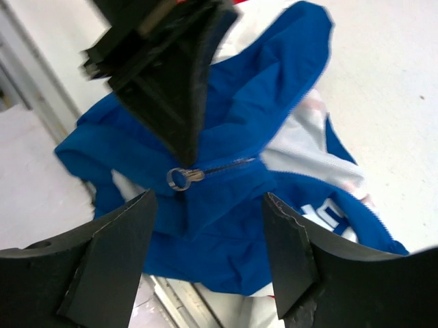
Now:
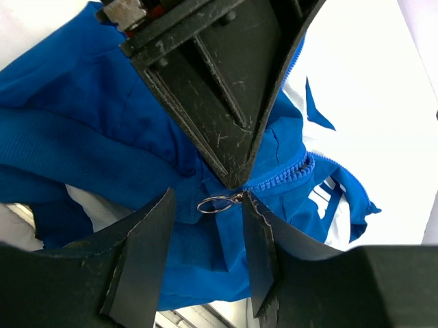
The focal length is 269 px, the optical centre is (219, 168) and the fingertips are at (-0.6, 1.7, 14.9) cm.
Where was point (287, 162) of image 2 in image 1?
[230, 156]
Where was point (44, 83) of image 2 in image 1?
[110, 109]
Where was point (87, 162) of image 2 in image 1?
[124, 156]
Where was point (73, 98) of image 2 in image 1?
[124, 116]
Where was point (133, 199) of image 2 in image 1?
[145, 180]
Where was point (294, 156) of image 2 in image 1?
[237, 152]
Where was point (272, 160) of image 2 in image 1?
[216, 152]
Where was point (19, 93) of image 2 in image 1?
[98, 114]
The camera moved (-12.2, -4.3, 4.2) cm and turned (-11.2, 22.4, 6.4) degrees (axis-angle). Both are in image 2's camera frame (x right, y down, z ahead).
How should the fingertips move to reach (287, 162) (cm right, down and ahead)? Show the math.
In image 1: (230, 156)
Lens distortion: small
Corrected for the turn = (230, 156) rotated by (11.2, -22.4, -6.4) degrees = (115, 104)
Shift in x = 115 - 287 = -172 px
Pixels from centre = 115 - 219 = -104 px
Depth = (focal length · move right - pixels from centre · move ahead) / shift = (269 · (-12.2) - (-104) · 4.2) / (-172) = (-3281.8 - (-436.8)) / (-172) = -2845 / (-172) = 16.5 cm
Right of the camera = (x - centre x) · depth / focal length = (287 - 219) · 16.5 / 269 = 4.2 cm
Down from the camera = (y - centre y) · depth / focal length = (162 - 168) · 16.5 / 269 = -0.4 cm
From the fingertips = (right, down, depth) - fingertips = (4.2, -0.4, 16.5) - (-0.6, 1.7, 14.9) = (4.8, -2.1, 1.6) cm
Between the fingers? no
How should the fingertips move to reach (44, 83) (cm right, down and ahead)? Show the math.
In image 1: (110, 109)
Lens distortion: small
Corrected for the turn = (110, 109) rotated by (11.2, -22.4, -6.4) degrees = (-75, 46)
Shift in x = -75 - 44 = -119 px
Pixels from centre = -75 - 219 = -294 px
Depth = (focal length · move right - pixels from centre · move ahead) / shift = (269 · (-12.2) - (-294) · 4.2) / (-119) = (-3281.8 - (-1234.8)) / (-119) = -2047 / (-119) = 17.2 cm
Right of the camera = (x - centre x) · depth / focal length = (44 - 219) · 17.2 / 269 = -11.2 cm
Down from the camera = (y - centre y) · depth / focal length = (83 - 168) · 17.2 / 269 = -5.4 cm
From the fingertips = (right, down, depth) - fingertips = (-11.2, -5.4, 17.2) - (-0.6, 1.7, 14.9) = (-10.6, -7.1, 2.3) cm
Between the fingers? no
